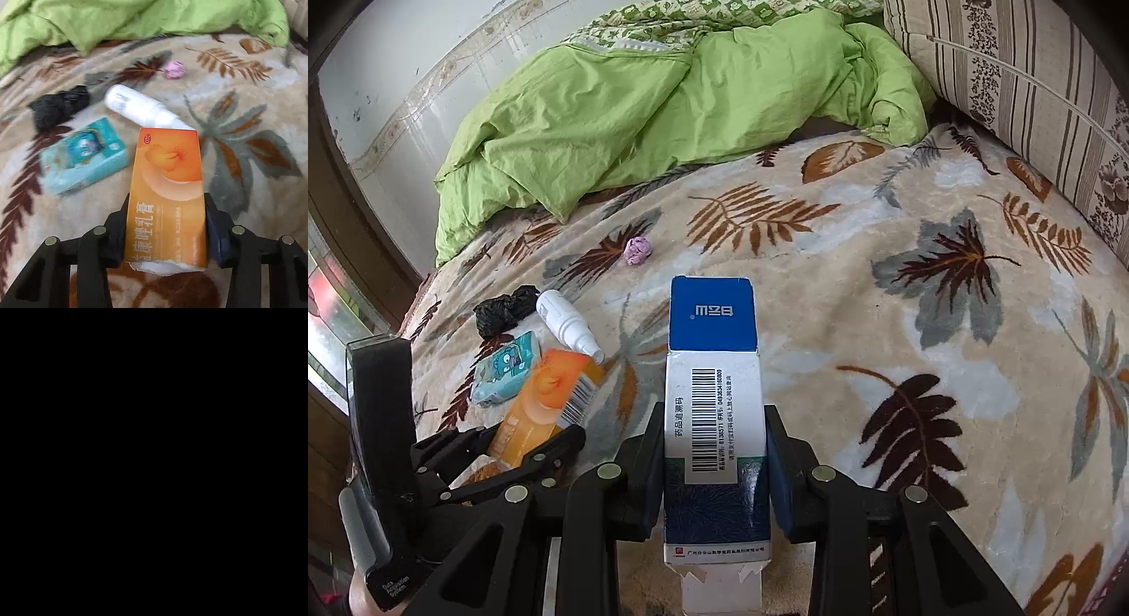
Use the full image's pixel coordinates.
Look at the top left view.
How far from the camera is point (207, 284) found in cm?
8.7

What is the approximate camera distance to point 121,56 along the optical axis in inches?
11.10

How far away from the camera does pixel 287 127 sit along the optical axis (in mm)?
159

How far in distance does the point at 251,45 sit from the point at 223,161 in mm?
384

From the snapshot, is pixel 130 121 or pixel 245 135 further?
pixel 130 121

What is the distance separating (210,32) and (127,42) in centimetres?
23.1

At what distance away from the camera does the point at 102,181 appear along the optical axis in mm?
142

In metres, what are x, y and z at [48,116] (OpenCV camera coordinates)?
(-0.122, -0.042, 0.165)

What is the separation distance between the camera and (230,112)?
179 millimetres

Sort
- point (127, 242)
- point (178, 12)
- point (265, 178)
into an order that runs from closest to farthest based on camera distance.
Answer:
point (127, 242), point (265, 178), point (178, 12)

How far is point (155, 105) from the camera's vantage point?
6.36 inches

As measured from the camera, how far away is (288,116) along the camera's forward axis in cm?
16.9

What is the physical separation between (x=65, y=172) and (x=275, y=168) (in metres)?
0.18

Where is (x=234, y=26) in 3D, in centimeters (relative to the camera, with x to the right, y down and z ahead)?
(24.9, -41.8, 39.4)

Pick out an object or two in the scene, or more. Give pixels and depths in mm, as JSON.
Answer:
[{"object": "white plastic bottle", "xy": [136, 107], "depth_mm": 161}, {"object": "orange cardboard medicine box", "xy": [168, 187], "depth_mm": 104}]

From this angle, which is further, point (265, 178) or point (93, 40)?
point (93, 40)

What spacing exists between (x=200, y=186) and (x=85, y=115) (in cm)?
15.8

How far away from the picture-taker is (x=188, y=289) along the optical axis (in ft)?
0.28
